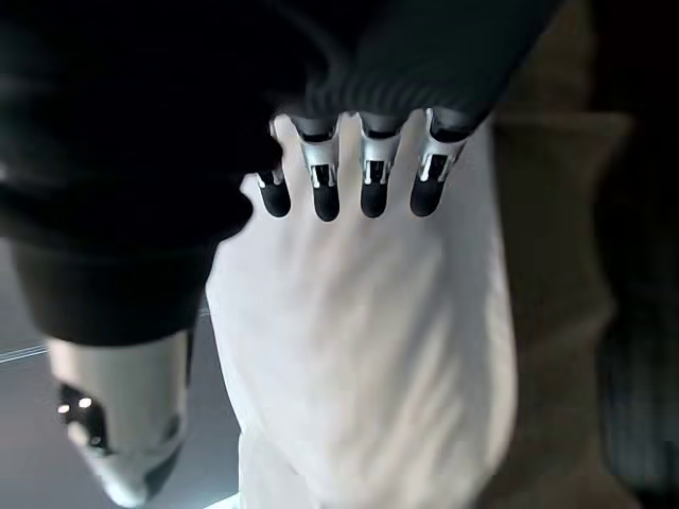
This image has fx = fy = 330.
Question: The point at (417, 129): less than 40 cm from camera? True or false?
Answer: True

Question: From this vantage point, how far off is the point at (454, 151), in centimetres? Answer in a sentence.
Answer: In this image, the depth of the point at (454, 151) is roughly 12.3 cm.

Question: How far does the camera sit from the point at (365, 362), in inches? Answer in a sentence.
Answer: Relative to the camera, the point at (365, 362) sits at a depth of 9.1 in.

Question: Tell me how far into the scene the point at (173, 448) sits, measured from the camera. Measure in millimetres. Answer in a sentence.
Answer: The point at (173, 448) lies at roughly 76 mm from the camera.

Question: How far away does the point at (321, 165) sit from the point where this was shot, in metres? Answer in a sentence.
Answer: The range from the camera to the point at (321, 165) is 0.147 m.

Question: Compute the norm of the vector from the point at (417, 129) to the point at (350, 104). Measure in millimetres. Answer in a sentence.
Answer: The distance separating the point at (417, 129) and the point at (350, 104) is roughly 151 mm.

